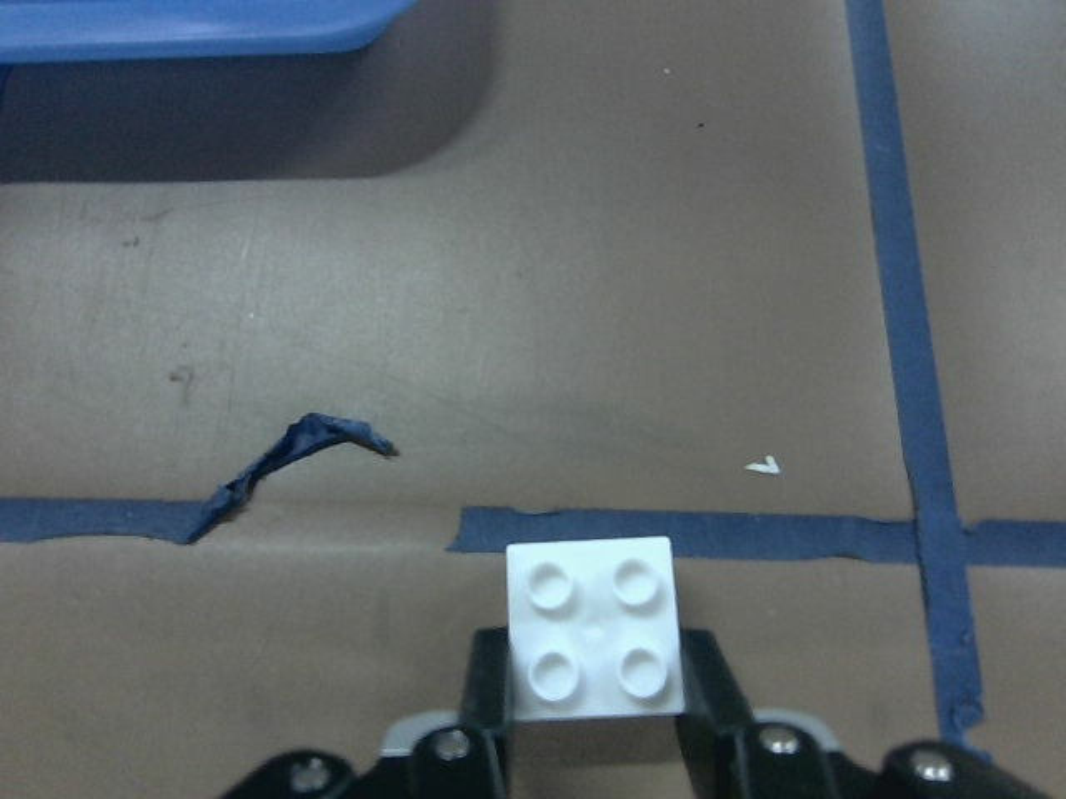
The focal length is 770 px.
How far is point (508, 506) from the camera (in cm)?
17.1
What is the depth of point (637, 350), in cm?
18.2
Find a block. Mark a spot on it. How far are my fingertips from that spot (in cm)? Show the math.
Where the fingertips would meet: pixel (595, 683), depth ~ 16.0 cm
Block: pixel (590, 603), depth ~ 14.5 cm
Forward = object depth - fingertip depth = 14.5 - 16.0 = -1.5 cm
Right of the fingertips ~ -0.2 cm
Down from the fingertips ~ -2.1 cm
Straight-line distance = sqrt(forward**2 + right**2 + down**2) = sqrt((-1.5)**2 + (-0.2)**2 + (-2.1)**2) = 2.6 cm
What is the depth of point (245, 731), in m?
0.158
